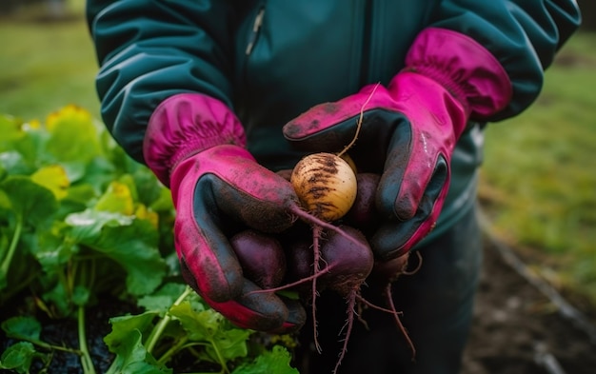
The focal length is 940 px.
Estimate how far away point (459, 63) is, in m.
0.938
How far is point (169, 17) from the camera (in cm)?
97.3
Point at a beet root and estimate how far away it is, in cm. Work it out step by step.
Location: (365, 204)
Endpoints: (362, 230), (368, 173)
Apparent span = sqrt((368 - 362)^2 + (230 - 173)^2) = 57 px
Real span: about 5.2 cm
Depth = focal length * real span / apparent span = 940 * 5.2 / 57 = 85.8 cm
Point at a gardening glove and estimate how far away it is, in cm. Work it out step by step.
Location: (219, 206)
Endpoints: (181, 95), (261, 329)
Apparent span = sqrt((261 - 181)^2 + (329 - 95)^2) = 247 px
Real span: about 21.7 cm
Depth = focal length * real span / apparent span = 940 * 21.7 / 247 = 82.6 cm
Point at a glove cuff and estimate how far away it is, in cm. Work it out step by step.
Location: (462, 70)
Endpoints: (417, 37), (507, 104)
Apparent span = sqrt((507 - 417)^2 + (104 - 37)^2) = 112 px
Real span: about 11.3 cm
Depth = focal length * real span / apparent span = 940 * 11.3 / 112 = 94.8 cm
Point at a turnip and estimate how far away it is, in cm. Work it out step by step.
Location: (325, 185)
Endpoints: (305, 157), (344, 214)
Apparent span = sqrt((344 - 305)^2 + (214 - 157)^2) = 69 px
Real span: about 6.2 cm
Depth = focal length * real span / apparent span = 940 * 6.2 / 69 = 84.5 cm
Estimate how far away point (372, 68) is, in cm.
98.9
